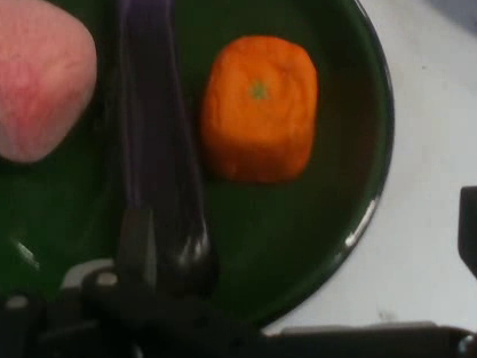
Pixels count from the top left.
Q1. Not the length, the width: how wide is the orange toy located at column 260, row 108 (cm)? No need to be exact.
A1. Something like 5 cm.

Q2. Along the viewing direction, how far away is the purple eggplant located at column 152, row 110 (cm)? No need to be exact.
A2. The depth is 32 cm.

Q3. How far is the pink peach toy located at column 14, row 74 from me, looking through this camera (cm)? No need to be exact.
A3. The camera is 29 cm from the pink peach toy located at column 14, row 74.

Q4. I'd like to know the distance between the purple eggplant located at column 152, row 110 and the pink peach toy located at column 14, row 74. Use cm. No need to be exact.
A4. Around 7 cm, point to point.

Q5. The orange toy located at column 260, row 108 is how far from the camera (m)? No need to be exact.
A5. 0.30 m, roughly.

